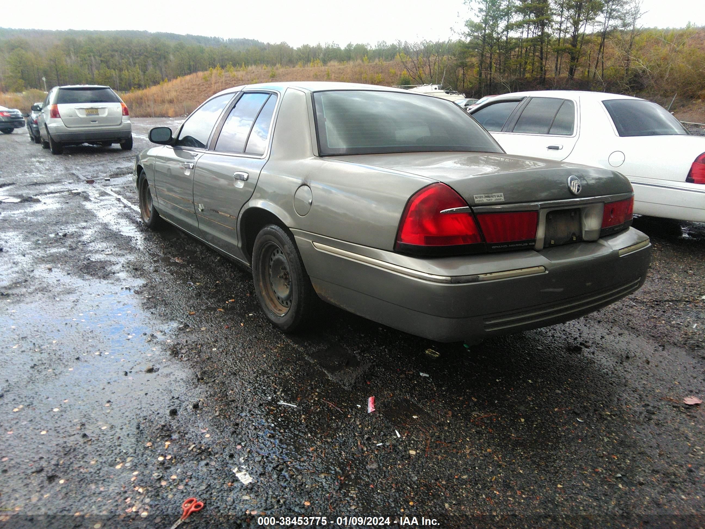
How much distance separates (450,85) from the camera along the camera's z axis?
49875mm

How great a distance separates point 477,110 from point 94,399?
6010 mm

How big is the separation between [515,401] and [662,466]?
68 cm

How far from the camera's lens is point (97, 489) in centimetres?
192

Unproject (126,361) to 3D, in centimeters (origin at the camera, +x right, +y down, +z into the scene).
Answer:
(-133, 57, 293)

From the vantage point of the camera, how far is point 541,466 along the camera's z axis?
81.4 inches

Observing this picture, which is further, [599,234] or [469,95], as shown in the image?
[469,95]

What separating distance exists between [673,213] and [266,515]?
4958 mm

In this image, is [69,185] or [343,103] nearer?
[343,103]

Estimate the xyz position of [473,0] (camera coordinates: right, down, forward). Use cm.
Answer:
(1251, -2734, 5147)

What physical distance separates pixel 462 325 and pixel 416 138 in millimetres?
1501

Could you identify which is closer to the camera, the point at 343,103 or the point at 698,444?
the point at 698,444

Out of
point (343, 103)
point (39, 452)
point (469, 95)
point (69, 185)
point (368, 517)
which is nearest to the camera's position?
point (368, 517)

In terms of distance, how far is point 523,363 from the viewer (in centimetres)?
295

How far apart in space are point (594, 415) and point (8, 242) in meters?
5.80

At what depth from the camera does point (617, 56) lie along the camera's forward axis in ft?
121

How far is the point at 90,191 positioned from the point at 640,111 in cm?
812

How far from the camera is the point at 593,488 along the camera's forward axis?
1.94 metres

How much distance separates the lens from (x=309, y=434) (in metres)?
2.27

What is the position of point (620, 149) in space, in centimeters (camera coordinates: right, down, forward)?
(285, -122, 529)

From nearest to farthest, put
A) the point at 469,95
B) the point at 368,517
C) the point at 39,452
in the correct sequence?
1. the point at 368,517
2. the point at 39,452
3. the point at 469,95

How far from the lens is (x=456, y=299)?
2.19 metres

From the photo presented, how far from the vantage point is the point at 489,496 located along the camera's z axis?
74.7 inches
